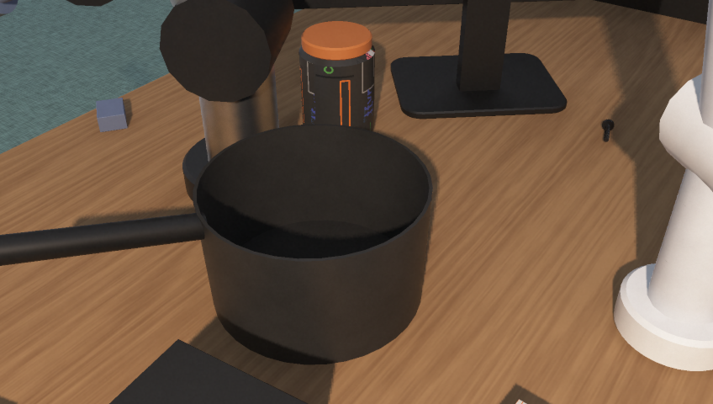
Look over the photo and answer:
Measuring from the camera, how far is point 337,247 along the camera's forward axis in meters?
0.708

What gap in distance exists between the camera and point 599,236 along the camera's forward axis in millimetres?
727

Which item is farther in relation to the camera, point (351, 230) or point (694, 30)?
point (694, 30)

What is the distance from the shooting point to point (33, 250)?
20.03 inches

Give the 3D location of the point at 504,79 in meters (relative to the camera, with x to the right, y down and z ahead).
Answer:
(0.205, -0.169, 0.990)

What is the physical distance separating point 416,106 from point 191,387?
1.825 feet

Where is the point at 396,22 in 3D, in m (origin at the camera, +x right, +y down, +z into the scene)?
(0.066, -0.296, 1.182)

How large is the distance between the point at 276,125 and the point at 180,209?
0.137 m

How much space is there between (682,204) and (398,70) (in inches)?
21.33

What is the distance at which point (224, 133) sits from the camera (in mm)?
726

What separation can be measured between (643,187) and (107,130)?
64.4cm

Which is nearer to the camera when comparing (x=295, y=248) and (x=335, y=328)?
(x=335, y=328)

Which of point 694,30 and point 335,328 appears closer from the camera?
point 335,328

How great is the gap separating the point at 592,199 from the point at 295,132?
0.335 metres

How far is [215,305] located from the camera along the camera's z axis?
62.6cm

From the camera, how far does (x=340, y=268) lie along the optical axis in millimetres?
530

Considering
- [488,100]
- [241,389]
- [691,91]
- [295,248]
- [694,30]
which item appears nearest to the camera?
[241,389]

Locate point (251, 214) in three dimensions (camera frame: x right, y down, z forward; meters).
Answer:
(-0.103, 0.012, 0.705)

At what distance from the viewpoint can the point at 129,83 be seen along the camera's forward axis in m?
2.654

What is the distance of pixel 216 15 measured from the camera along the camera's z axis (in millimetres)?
633

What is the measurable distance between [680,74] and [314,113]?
548mm

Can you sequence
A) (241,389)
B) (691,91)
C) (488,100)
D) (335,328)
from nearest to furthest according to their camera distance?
(241,389), (691,91), (335,328), (488,100)

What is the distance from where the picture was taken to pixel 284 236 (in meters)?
0.722
